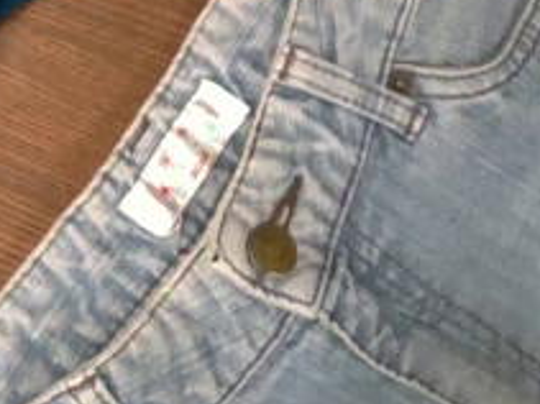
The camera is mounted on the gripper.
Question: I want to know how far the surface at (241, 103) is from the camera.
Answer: 27.3cm.

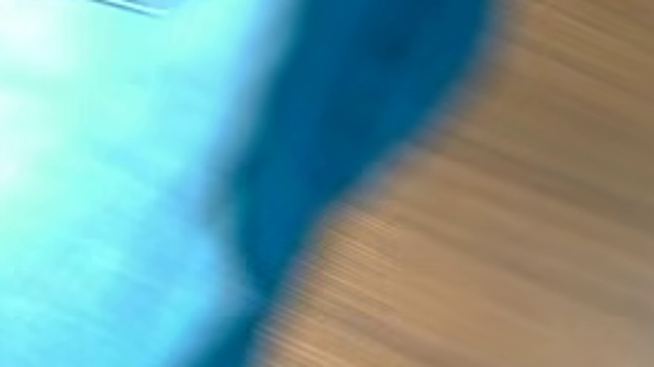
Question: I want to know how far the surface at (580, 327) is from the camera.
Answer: 35.4cm.

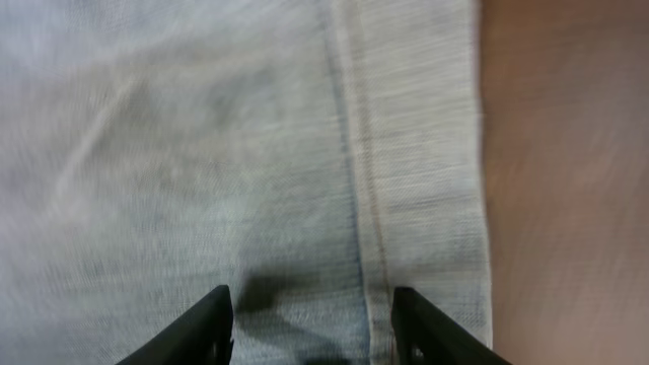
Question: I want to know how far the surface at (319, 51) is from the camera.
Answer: 8.8cm.

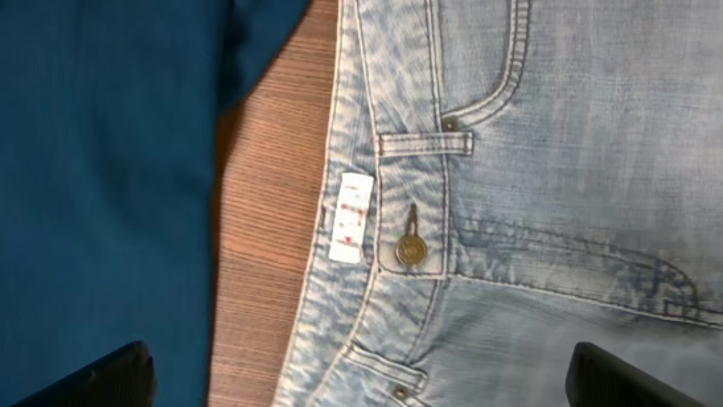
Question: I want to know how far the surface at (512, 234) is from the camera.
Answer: 24.4cm.

